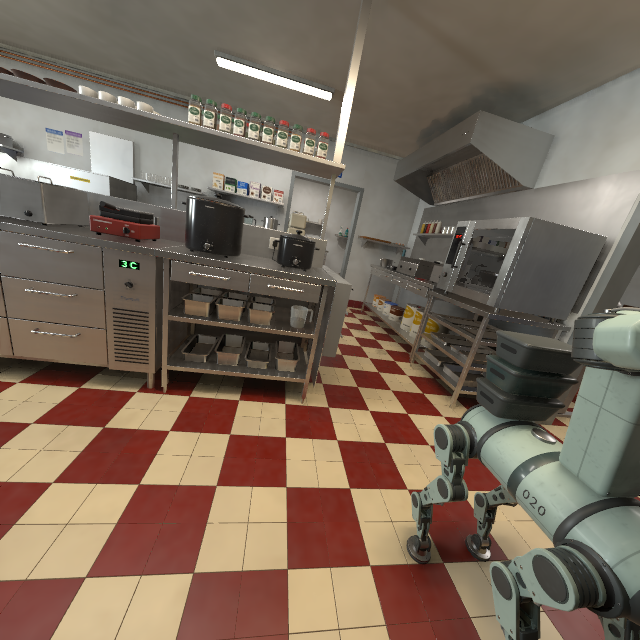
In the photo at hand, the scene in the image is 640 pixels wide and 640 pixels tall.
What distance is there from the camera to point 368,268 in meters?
4.87

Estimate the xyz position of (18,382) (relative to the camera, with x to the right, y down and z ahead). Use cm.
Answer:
(-175.2, 36.3, 149.0)

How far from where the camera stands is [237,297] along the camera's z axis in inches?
74.13

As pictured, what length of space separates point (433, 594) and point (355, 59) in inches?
111.75

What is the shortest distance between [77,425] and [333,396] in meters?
1.50

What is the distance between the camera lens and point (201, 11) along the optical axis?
6.959ft

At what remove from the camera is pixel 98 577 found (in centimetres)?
79.2

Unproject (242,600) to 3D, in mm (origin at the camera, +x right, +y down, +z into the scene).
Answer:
(-243, 880, 805)

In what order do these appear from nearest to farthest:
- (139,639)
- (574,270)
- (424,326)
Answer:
(139,639) → (574,270) → (424,326)

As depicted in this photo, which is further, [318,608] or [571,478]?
[318,608]

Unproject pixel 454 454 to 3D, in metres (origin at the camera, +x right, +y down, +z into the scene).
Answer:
(0.448, 0.448, 0.854)

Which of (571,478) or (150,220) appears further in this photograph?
(150,220)

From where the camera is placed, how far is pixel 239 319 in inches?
63.60

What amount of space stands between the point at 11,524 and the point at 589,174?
3870 millimetres

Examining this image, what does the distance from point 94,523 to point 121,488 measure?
135 millimetres

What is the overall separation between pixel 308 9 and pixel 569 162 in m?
2.44

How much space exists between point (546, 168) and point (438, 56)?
139.4cm

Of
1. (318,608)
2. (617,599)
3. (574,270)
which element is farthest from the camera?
(574,270)

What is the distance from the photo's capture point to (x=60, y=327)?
143.0cm

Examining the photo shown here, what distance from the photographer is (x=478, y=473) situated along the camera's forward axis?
4.956 ft

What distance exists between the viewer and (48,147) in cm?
367.3

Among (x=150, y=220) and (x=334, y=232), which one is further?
(x=334, y=232)

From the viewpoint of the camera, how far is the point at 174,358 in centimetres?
168.3
